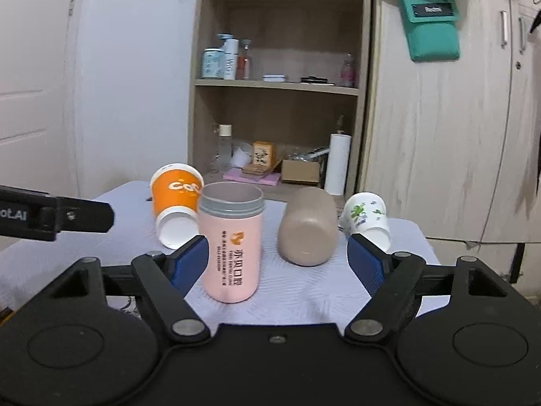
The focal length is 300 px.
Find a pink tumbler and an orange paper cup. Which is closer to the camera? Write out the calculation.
Pink tumbler: pixel (230, 207), depth ≈ 25.0 cm
Orange paper cup: pixel (175, 185), depth ≈ 41.4 cm
Depths: 25.0 < 41.4
Closer: pink tumbler
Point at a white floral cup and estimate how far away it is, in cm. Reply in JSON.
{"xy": [364, 216], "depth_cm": 40.2}
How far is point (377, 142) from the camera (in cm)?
71.4
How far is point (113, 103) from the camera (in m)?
1.29
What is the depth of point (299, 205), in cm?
38.7
